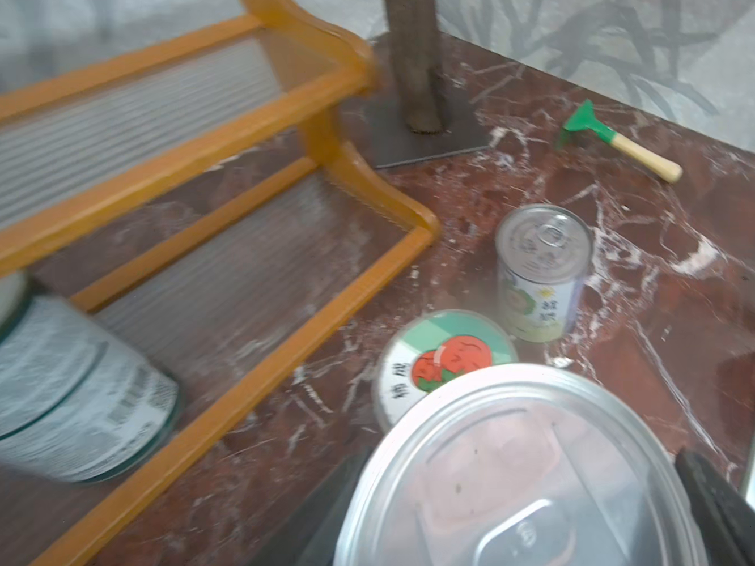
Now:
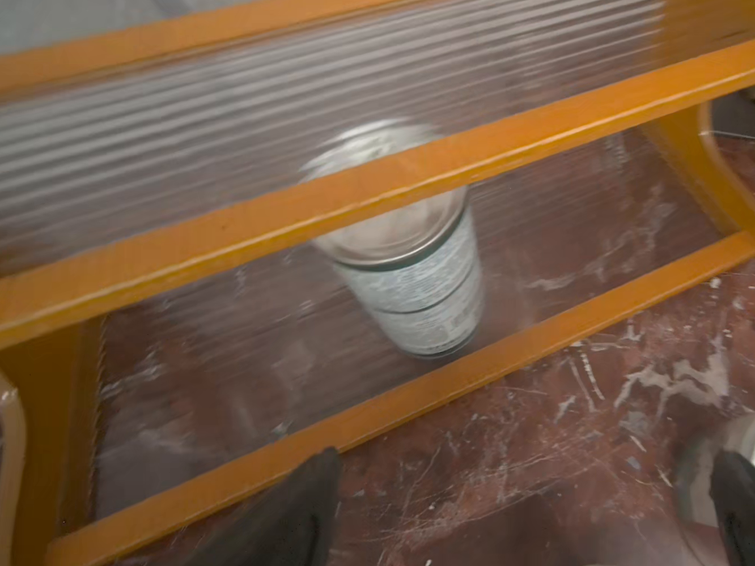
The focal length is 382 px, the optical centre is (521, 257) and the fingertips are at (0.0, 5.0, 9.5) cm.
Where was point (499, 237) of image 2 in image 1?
[205, 328]
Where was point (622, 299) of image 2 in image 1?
[323, 320]
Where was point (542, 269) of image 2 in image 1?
[254, 335]
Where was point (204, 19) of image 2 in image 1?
out of view
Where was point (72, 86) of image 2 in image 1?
out of view
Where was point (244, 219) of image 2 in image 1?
out of view
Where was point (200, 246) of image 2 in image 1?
out of view
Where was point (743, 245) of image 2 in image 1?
[419, 236]
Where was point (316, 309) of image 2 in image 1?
out of view
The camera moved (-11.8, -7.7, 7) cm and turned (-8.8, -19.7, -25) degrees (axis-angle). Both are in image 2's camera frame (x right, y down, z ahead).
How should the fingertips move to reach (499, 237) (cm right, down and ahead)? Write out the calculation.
Match in image 1: (205, 328)
Lens distortion: small
With the camera's turn undone = (205, 328) rotated by (8.8, 19.7, 25) degrees = (390, 173)
Shift in x = 390 - 499 = -109 px
Pixels from centre = 390 - 521 = -131 px
Depth = (focal length * move right - pixels from centre * move ahead) / shift = (382 * (-11.8) - (-131) * 7) / (-109) = (-4507.6 - (-917)) / (-109) = -3590.6 / (-109) = 32.9 cm
Right of the camera = (x - centre x) * depth / focal length = (499 - 521) * 32.9 / 382 = -1.9 cm
Down from the camera = (y - centre y) * depth / focal length = (237 - 257) * 32.9 / 382 = -1.7 cm
From the fingertips = (right, down, depth) - fingertips = (-1.9, -1.7, 32.9) - (0.0, 5.0, 9.5) = (-1.9, -6.7, 23.4) cm
Between the fingers? no
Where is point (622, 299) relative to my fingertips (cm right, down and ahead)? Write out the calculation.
Match in image 1: (323, 320)
Lens distortion: small
With the camera's turn undone = (323, 320) rotated by (8.8, 19.7, 25) degrees = (471, 205)
Shift in x = 471 - 622 = -151 px
Pixels from centre = 471 - 521 = -50 px
Depth = (focal length * move right - pixels from centre * move ahead) / shift = (382 * (-11.8) - (-50) * 7) / (-151) = (-4507.6 - (-350)) / (-151) = -4157.6 / (-151) = 27.5 cm
Right of the camera = (x - centre x) * depth / focal length = (622 - 521) * 27.5 / 382 = 7.3 cm
Down from the camera = (y - centre y) * depth / focal length = (299 - 257) * 27.5 / 382 = 3.0 cm
From the fingertips = (right, down, depth) - fingertips = (7.3, 3.0, 27.5) - (0.0, 5.0, 9.5) = (7.3, -2.0, 18.0) cm
Between the fingers? no
